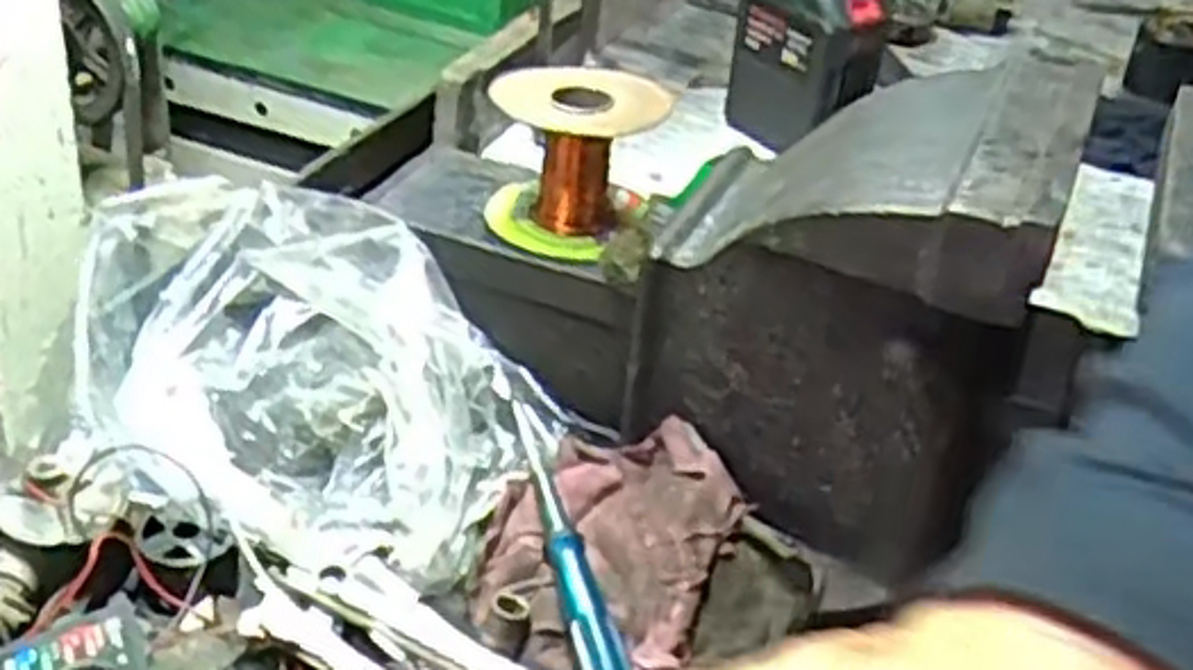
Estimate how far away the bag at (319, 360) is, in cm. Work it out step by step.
Edge pixels: (87, 233), (521, 474)
Actual span: about 27.6 cm
Span in pixels = sqrt((521 - 87)^2 + (474 - 233)^2) = 496 px
Focal length: about 1330 px
Depth = focal length * actual span / span in pixels = 1330 * 27.6 / 496 = 74.0 cm
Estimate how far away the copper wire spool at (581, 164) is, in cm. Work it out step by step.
Edge pixels: (579, 65), (579, 263)
Actual span: about 11.1 cm
Span in pixels = 263 - 65 = 198 px
Depth = focal length * actual span / span in pixels = 1330 * 11.1 / 198 = 74.6 cm
